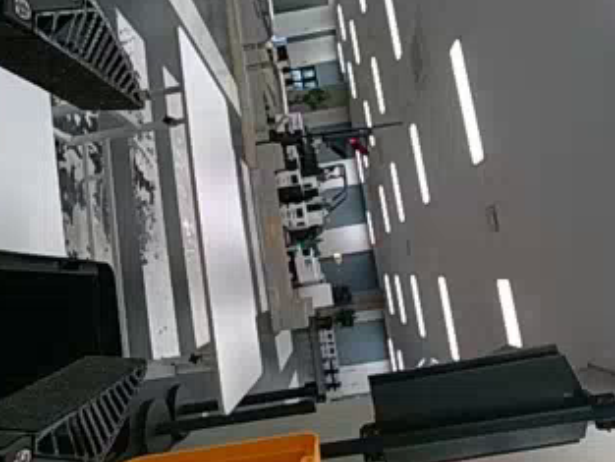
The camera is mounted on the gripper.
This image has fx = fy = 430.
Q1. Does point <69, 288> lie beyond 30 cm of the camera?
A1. Yes

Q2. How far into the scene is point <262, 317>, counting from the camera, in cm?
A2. 583.3 cm

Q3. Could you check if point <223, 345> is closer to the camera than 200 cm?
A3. Yes

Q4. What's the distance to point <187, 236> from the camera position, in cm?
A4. 333.7 cm

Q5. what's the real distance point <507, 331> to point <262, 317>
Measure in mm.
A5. 3077 mm

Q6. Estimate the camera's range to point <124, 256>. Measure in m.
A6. 2.245 m

